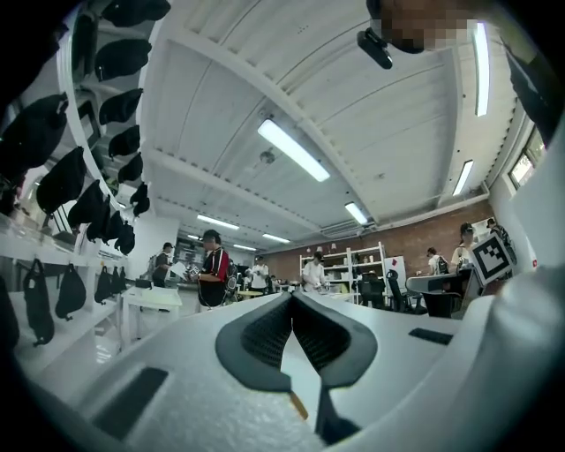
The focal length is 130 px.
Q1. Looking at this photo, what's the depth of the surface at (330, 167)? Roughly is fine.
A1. about 212 cm

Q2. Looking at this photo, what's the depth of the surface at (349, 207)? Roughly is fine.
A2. about 263 cm

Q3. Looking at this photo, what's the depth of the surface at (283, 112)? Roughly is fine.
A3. about 131 cm

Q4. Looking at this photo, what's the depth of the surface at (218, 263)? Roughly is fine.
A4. about 144 cm

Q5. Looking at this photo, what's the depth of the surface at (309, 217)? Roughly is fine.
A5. about 398 cm

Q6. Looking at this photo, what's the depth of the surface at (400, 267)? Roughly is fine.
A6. about 269 cm

